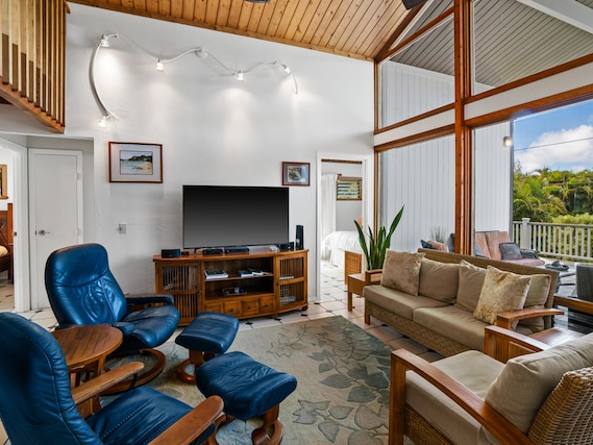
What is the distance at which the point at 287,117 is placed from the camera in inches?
184

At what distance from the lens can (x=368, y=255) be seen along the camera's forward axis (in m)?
4.63

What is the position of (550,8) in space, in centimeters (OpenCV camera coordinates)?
(255, -214, 325)

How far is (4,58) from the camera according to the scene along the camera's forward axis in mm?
2122

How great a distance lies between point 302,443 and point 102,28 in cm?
457

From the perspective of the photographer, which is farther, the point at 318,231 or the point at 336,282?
the point at 336,282

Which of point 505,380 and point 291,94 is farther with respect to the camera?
point 291,94

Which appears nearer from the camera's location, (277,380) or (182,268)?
(277,380)

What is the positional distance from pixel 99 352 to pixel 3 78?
5.73 ft

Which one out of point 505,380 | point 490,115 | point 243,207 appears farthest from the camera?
point 243,207

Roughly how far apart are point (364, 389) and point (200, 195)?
272cm

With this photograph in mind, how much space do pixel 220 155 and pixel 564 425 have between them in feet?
13.3

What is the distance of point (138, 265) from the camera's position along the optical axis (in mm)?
4077

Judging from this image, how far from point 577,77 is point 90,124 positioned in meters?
4.83

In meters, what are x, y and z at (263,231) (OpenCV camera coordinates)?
(-0.42, 0.12, 4.27)

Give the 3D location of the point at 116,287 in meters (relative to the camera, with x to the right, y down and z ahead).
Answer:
(-1.62, 0.58, 3.10)

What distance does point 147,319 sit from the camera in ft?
9.34

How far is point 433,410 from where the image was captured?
1.60 m

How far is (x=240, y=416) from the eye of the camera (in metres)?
1.75

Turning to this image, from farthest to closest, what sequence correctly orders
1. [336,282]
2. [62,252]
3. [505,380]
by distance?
[336,282], [62,252], [505,380]

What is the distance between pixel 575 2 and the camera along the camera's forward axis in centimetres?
305

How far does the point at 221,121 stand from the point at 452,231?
3.45m

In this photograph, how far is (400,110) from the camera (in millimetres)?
5030
